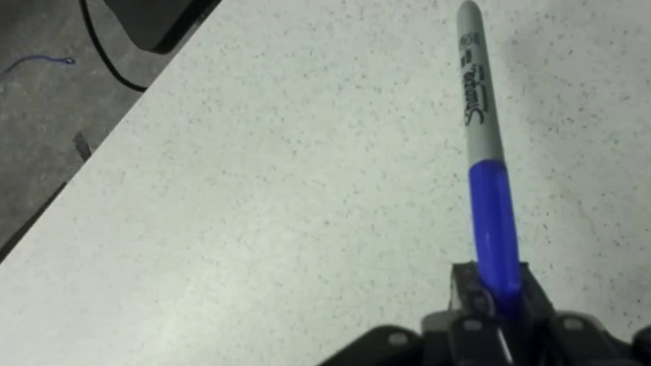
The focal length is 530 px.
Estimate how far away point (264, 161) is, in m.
0.308
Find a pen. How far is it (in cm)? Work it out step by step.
Position in the image: (490, 193)
Edge pixels: (468, 160), (503, 156)
Size in pixels = √((503 − 468)² + (160 − 156)²) = 35 px
Physical size ≈ 1.1 cm
Distance from the camera = focal length × physical size / size in pixels = 530 × 1.1 / 35 = 16.7 cm
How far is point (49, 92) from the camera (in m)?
1.833
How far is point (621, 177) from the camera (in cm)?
23.3
